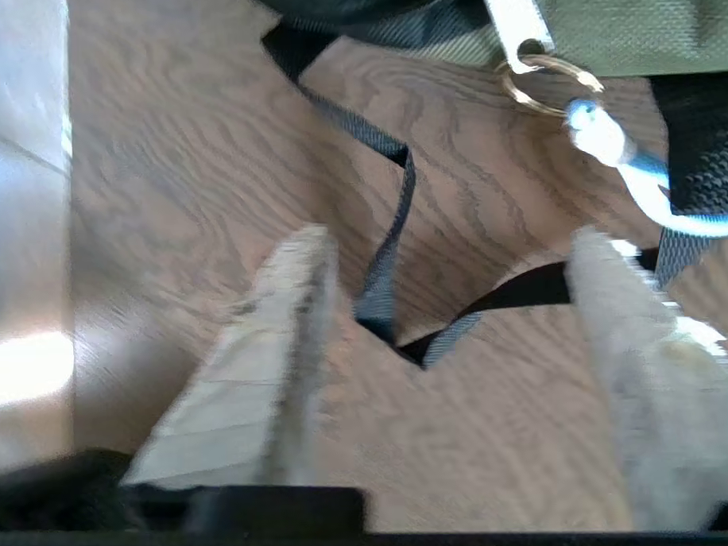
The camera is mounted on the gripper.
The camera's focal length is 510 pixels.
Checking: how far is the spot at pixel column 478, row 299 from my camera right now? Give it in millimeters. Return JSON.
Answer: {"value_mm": 296}
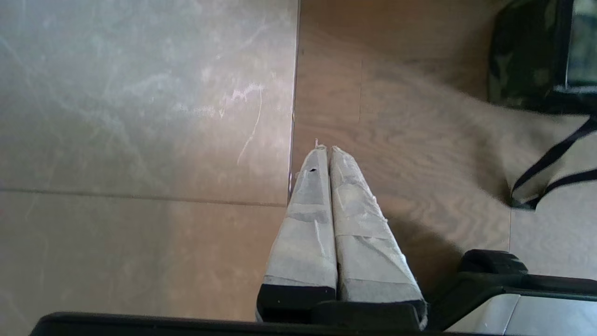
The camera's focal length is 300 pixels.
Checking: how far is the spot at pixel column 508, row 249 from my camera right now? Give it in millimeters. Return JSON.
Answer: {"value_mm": 589}
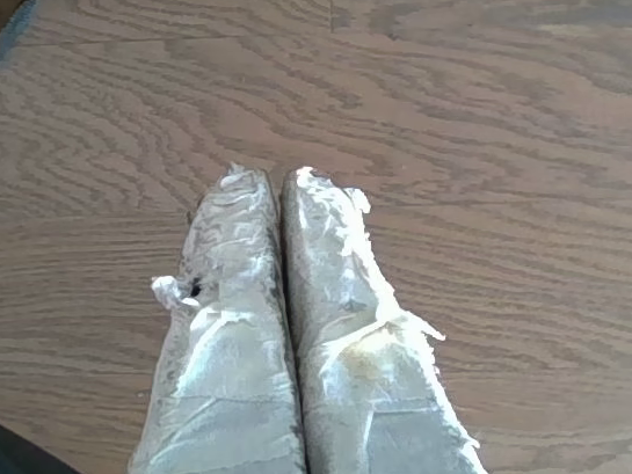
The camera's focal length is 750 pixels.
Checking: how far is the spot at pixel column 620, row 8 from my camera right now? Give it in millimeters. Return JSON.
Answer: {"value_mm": 571}
